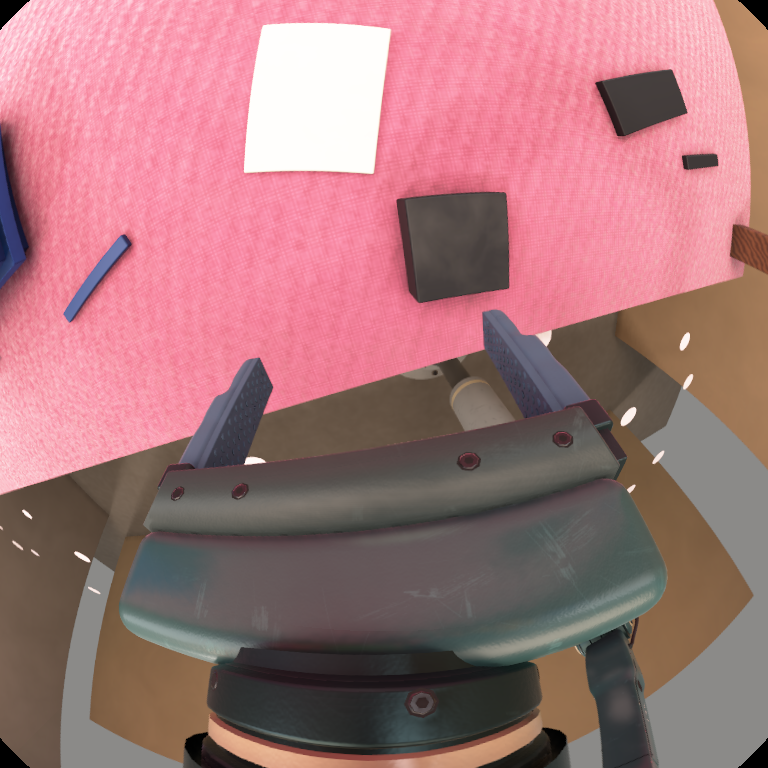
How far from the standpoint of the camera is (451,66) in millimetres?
172

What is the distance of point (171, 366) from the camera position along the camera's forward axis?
0.29m

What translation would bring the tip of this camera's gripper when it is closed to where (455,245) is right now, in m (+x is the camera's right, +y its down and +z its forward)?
(0.065, -0.098, 0.086)

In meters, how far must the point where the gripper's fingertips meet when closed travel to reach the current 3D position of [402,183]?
0.18

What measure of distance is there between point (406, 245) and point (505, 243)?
8.7 cm

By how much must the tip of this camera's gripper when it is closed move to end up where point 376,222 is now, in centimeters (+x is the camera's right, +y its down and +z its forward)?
(0.0, -12.4, 9.8)

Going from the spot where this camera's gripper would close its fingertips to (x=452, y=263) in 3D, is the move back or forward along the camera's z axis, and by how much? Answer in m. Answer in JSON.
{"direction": "forward", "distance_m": 0.095}

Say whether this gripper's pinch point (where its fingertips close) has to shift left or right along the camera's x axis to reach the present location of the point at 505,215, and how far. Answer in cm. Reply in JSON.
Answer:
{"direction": "right", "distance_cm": 11.0}

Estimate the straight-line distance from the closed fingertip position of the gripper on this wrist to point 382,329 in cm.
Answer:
16.1

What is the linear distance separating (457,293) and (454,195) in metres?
0.09

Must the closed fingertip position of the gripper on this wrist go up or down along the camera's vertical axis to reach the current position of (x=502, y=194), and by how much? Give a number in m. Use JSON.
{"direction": "up", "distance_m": 0.142}

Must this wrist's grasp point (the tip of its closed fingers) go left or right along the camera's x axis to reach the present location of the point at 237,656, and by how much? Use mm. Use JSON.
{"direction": "left", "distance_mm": 17}

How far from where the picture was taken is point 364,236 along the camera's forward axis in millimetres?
255

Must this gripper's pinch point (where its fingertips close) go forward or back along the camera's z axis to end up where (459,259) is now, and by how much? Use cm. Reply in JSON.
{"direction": "forward", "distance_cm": 9.4}

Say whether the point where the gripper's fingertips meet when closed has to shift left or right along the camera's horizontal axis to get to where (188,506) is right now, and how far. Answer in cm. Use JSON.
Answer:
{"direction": "left", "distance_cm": 4.0}

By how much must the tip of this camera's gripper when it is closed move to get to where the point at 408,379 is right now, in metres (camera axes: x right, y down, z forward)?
(0.106, -0.002, 1.128)

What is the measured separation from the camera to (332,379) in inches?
12.98

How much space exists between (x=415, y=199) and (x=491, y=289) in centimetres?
10.6

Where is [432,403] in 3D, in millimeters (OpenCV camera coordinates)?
(213, 86, 1370)

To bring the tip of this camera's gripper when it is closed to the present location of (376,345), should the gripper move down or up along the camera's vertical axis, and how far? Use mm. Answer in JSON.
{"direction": "up", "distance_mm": 23}
